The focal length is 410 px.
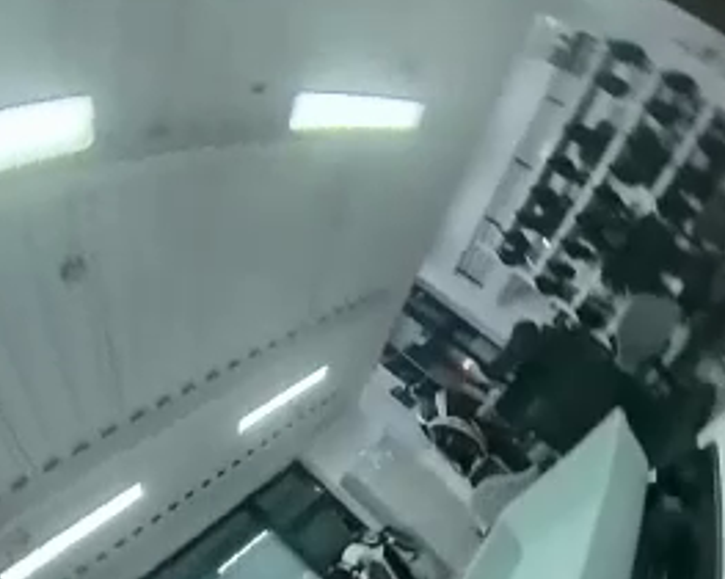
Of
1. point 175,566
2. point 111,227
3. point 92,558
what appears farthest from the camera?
point 175,566

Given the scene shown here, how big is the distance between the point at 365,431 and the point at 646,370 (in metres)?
3.251

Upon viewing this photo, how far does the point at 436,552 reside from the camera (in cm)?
389.3

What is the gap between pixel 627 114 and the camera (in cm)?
299.3

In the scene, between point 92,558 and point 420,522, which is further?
point 420,522

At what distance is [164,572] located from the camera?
3.423m

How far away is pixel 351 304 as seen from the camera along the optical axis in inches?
176.40

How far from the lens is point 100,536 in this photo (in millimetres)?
2852

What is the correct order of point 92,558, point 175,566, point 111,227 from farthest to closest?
point 175,566
point 92,558
point 111,227

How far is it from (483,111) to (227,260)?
2.933 m

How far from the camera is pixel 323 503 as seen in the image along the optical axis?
4.175 m

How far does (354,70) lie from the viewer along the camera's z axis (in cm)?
274.2

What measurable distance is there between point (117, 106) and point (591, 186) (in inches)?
125.86

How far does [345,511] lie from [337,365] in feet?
5.595

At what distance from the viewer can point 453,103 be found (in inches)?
148.73

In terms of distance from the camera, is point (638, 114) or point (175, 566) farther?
point (175, 566)

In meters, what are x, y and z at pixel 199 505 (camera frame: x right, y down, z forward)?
(-1.743, 2.180, 3.720)

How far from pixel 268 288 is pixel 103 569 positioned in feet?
10.803

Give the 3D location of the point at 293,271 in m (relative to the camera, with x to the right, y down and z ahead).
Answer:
(-0.561, -0.157, 3.474)

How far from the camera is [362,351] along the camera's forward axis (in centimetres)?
462.8

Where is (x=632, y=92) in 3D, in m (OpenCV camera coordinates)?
(1.984, -1.608, 2.936)

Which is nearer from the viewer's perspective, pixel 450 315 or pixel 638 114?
pixel 638 114

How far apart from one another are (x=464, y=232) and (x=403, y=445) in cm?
243.3
